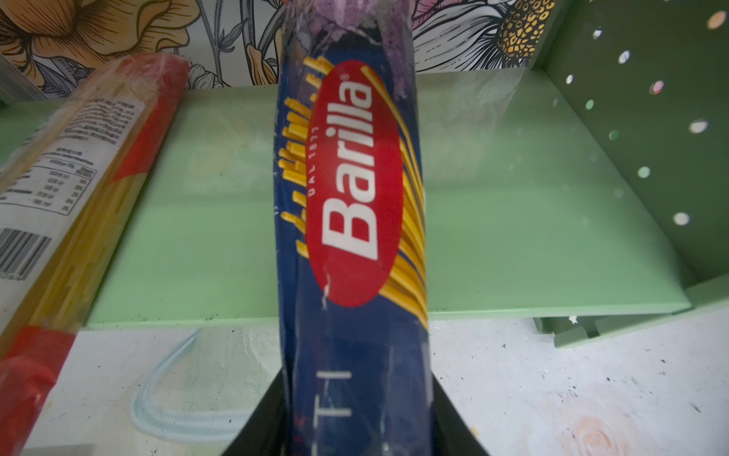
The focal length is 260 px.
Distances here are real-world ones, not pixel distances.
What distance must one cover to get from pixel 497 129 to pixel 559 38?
3.66 inches

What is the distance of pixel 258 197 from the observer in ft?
0.544

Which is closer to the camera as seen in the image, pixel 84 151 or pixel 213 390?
pixel 84 151

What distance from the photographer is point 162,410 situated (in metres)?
0.218

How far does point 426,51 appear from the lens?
30.1 cm

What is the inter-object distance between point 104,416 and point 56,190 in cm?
20.0

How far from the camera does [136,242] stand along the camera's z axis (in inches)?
6.08

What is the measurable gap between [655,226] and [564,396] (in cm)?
14.6

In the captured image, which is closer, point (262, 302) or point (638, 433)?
point (262, 302)

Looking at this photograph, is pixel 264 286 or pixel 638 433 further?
pixel 638 433

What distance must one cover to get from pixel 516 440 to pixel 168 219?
0.948 ft

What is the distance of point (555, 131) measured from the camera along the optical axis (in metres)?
0.182

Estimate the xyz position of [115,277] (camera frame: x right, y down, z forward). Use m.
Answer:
(-0.134, 0.031, 0.143)

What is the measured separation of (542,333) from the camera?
23.0cm

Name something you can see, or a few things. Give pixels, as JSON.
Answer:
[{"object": "red-ended clear bag", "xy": [79, 178]}, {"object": "dark blue Barilla pack", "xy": [355, 189]}]

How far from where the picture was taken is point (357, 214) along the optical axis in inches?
2.85

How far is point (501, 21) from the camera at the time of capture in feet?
0.914

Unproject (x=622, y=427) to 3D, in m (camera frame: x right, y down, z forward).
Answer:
(0.203, 0.147, 0.194)
